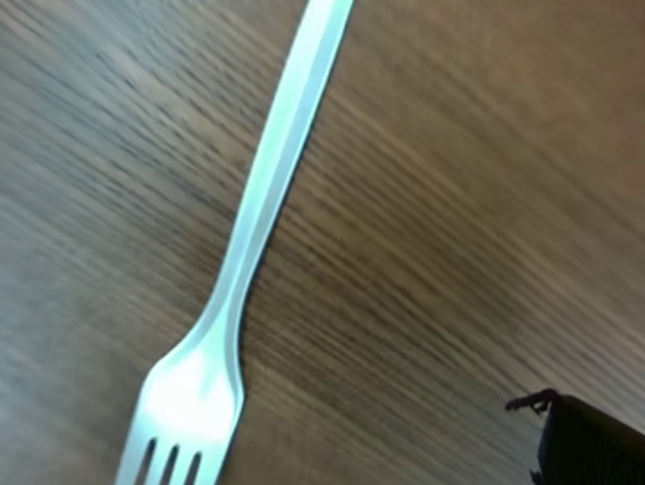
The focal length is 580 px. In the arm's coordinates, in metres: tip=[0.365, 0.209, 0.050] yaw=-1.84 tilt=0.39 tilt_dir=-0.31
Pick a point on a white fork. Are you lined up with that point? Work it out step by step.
White fork: at (190, 401)
Going straight down, the gripper lands at: (262, 327)
Gap right in the picture: about -0.019 m
Gap up in the picture: about -0.021 m
Picture right, in the arm's axes = (cos(yaw), sin(yaw)) = (cos(-1.84), sin(-1.84)) = (-0.266, -0.964)
Picture up, in the arm's axes = (-sin(yaw), cos(yaw)) = (0.964, -0.266)
Move = gap right * picture right + gap up * picture up = -0.019 * (-0.266, -0.964) + (-0.021) * (0.964, -0.266) = (-0.015, 0.024) m
Target = tip + move = (0.365, 0.209) + (-0.015, 0.024) = (0.350, 0.233) m
Length of the move = sqrt((-0.015)^2 + 0.024^2) = 0.028 m
Lined up (within 0.02 m)? 0.028 >= 0.02, so no
